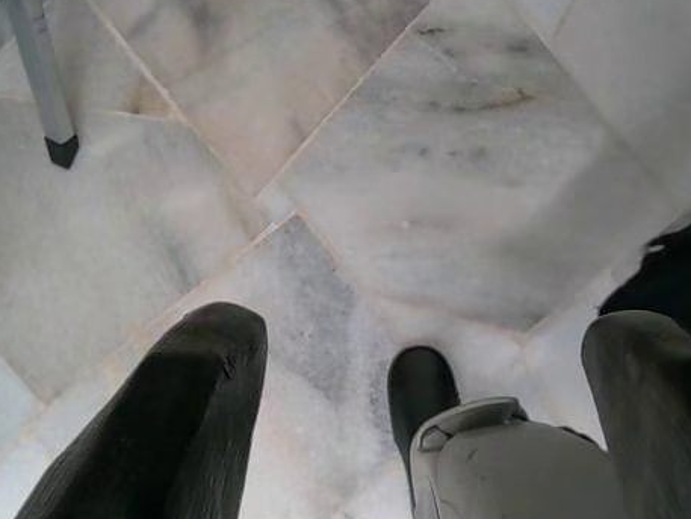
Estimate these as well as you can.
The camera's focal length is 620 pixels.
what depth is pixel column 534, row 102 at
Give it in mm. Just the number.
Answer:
642
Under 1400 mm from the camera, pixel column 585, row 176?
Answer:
yes
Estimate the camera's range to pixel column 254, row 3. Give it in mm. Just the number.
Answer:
675
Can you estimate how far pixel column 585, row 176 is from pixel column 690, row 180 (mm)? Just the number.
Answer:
110
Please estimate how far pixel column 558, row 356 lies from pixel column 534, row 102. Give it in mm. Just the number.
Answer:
267
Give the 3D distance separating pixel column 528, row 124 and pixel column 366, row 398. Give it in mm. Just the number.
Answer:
332
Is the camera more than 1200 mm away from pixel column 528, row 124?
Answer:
no
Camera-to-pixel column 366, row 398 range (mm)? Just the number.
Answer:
622
